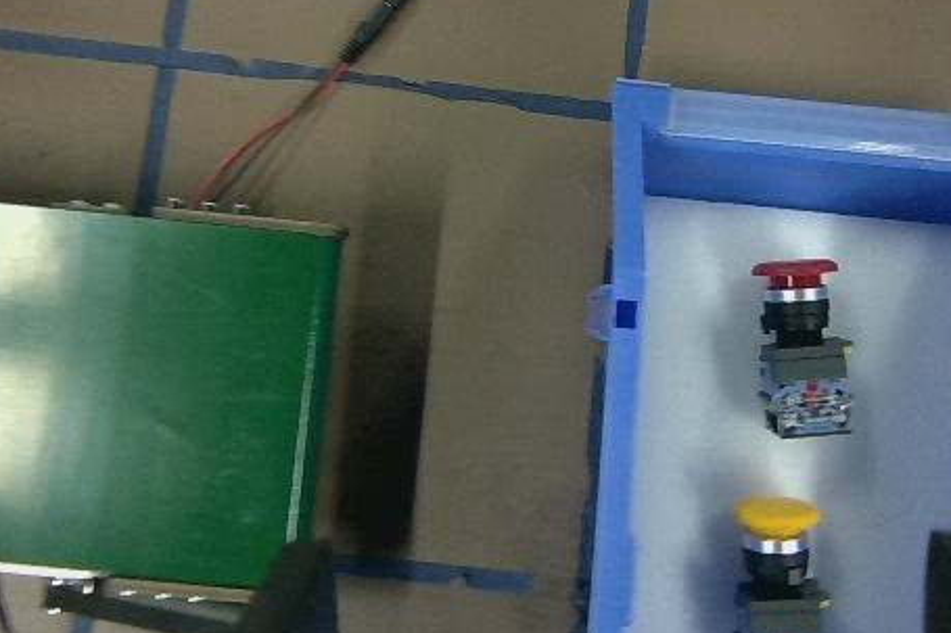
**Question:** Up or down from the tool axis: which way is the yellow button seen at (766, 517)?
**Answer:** Down.

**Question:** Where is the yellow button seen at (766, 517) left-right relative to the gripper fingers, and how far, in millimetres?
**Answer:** Right by 80 mm.

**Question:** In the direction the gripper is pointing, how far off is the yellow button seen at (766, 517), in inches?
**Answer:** 10.1 in.

